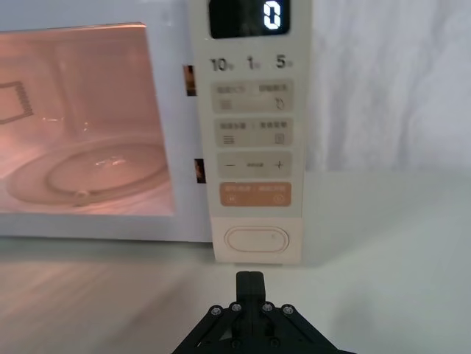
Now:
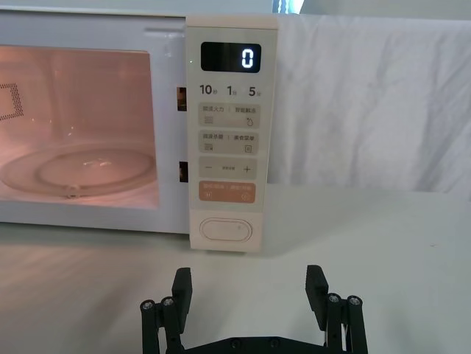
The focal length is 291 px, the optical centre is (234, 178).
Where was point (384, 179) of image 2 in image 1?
[441, 156]
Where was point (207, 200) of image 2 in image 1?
[231, 205]
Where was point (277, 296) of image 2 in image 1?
[326, 321]
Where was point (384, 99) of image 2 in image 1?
[442, 60]
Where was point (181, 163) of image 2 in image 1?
[197, 160]
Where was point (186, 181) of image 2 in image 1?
[204, 182]
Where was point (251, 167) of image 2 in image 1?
[284, 162]
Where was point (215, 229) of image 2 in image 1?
[244, 238]
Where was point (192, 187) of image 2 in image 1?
[211, 191]
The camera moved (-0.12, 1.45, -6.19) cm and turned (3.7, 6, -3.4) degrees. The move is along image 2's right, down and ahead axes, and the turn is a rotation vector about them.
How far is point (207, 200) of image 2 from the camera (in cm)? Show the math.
Match in image 1: (231, 205)
Lens distortion: small
Without the rotation = (231, 205) rotated by (-3.7, -6, 3.4) degrees = (198, 223)
Parallax in y = 223 − 200 = 23 px
Pixels from centre = 223 − 178 = 45 px
Depth = (focal length × move down − pixels from centre × move ahead) ÷ parallax = (291 × 1.45 − 45 × (-6.19)) ÷ 23 = (421.95 − (-278.55)) ÷ 23 = 700.5 ÷ 23 = 30.5 cm
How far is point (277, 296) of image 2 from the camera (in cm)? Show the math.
Match in image 1: (326, 321)
Lens distortion: small
Without the rotation = (326, 321) rotated by (-3.7, -6, 3.4) degrees = (287, 345)
Parallax in y = 345 − 296 = 49 px
Pixels from centre = 345 − 178 = 167 px
Depth = (focal length × move down − pixels from centre × move ahead) ÷ parallax = (291 × 1.45 − 167 × (-6.19)) ÷ 49 = (421.95 − (-1033.73)) ÷ 49 = 1455.68 ÷ 49 = 29.7 cm
